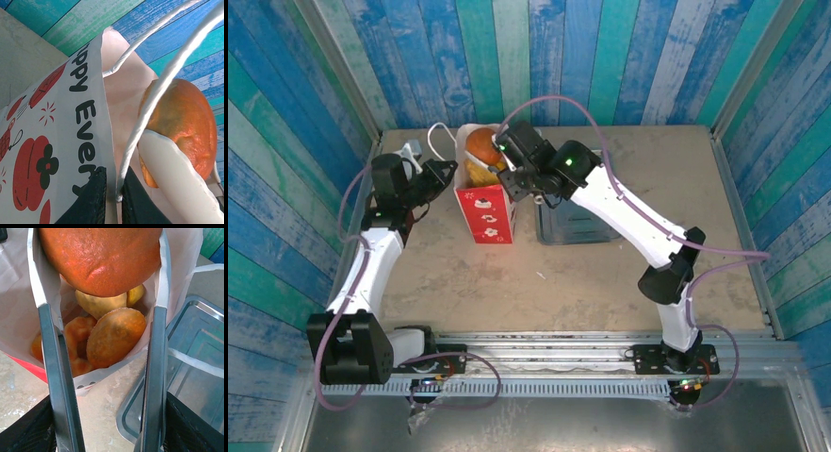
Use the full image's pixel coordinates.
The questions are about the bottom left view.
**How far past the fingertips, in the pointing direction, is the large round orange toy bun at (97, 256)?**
47 millimeters

